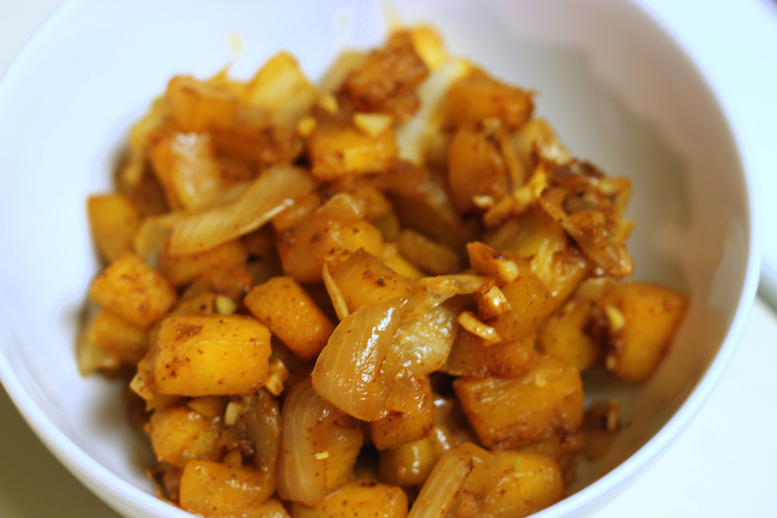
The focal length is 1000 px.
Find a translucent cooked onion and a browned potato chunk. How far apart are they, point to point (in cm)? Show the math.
Translucent cooked onion: at (242, 210), depth: about 19.1 cm
Browned potato chunk: at (523, 405), depth: about 17.7 cm
Difference across the image: about 6.3 cm
Depth difference = 19.1 - 17.7 = 1.4 cm
Total distance = sqrt(difference across the image^2 + depth difference^2) = sqrt(6.3^2 + 1.4^2) = 6.5 cm
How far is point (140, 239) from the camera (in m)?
0.204
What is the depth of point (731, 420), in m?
0.200
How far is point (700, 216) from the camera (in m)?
0.204
